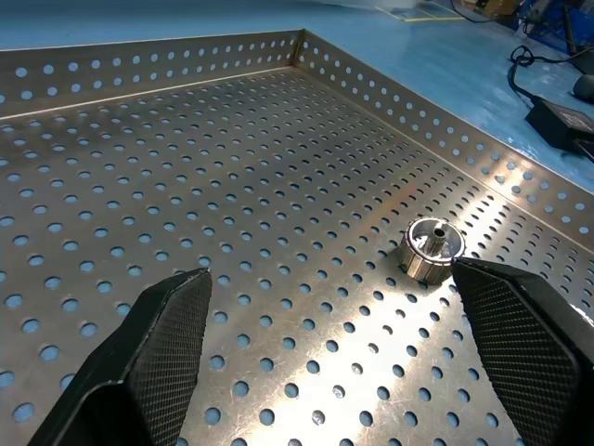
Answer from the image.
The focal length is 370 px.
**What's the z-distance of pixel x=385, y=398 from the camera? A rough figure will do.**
Estimated at 17 centimetres.

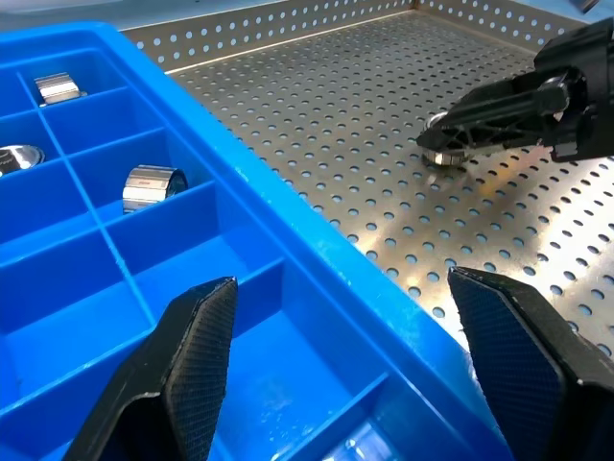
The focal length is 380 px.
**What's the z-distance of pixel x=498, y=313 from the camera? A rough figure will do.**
Estimated at 8 centimetres.

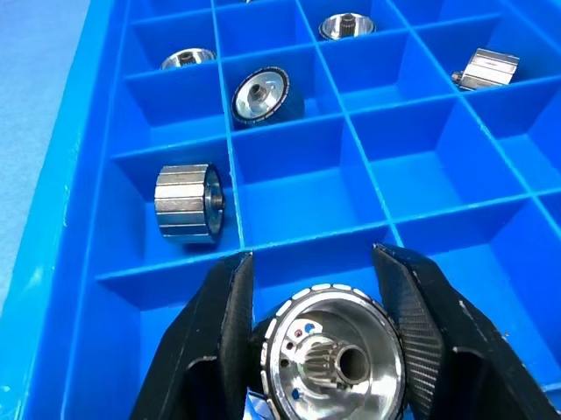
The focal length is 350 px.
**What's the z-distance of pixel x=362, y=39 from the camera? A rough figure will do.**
Estimated at 18 centimetres.

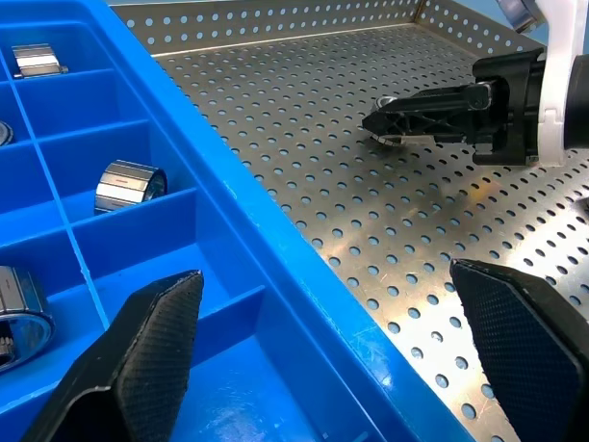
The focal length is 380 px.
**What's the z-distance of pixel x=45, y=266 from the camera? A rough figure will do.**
Estimated at 14 centimetres.

